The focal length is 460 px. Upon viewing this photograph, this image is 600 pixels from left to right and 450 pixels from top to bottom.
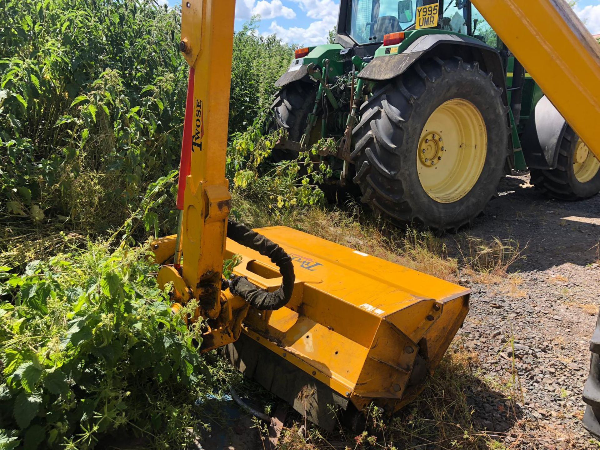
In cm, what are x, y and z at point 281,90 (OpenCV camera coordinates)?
(-19, -136, 471)

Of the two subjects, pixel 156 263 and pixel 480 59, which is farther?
pixel 480 59

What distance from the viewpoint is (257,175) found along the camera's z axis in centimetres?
414

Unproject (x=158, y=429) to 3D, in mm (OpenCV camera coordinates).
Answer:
(-527, 763, 1727)

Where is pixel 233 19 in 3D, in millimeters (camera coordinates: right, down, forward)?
(-225, -694, 1562)

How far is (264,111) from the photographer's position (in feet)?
16.2

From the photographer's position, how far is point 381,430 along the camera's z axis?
188 cm

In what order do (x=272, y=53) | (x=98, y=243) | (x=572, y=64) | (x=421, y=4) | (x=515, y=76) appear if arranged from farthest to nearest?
(x=272, y=53)
(x=515, y=76)
(x=421, y=4)
(x=98, y=243)
(x=572, y=64)

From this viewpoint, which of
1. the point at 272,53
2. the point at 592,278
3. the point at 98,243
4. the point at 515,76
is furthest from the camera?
the point at 272,53

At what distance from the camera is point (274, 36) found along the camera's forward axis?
873cm

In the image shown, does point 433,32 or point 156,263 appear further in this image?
point 433,32

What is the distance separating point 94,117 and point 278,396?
2029 millimetres

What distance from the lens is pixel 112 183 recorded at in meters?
3.25

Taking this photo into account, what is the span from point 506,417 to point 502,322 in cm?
76

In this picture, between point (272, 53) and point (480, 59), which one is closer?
point (480, 59)

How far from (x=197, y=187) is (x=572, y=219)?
13.8 ft

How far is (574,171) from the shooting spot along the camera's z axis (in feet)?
17.9

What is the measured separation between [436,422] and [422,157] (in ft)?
8.05

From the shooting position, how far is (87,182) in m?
3.16

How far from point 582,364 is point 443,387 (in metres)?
0.80

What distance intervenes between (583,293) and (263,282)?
85.9 inches

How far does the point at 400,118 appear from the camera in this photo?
3.37 metres

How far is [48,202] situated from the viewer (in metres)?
3.08
